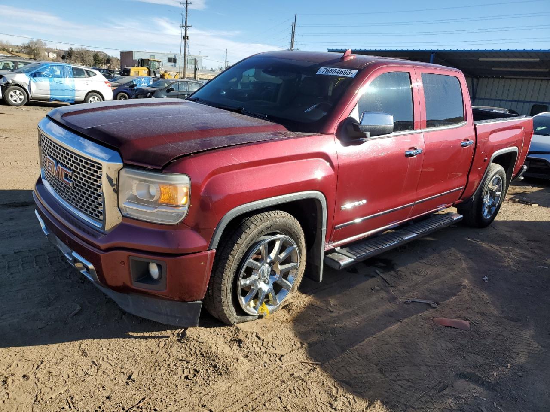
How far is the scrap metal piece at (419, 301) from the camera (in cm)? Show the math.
Edges: (404, 300), (437, 305)
Actual size: about 30.4 cm
Size in pixels = sqrt((437 - 404)^2 + (305 - 300)^2) = 33 px
Focal length: about 420 px
Distance from the camera = focal length * actual size / size in pixels = 420 * 30.4 / 33 = 386.9 cm
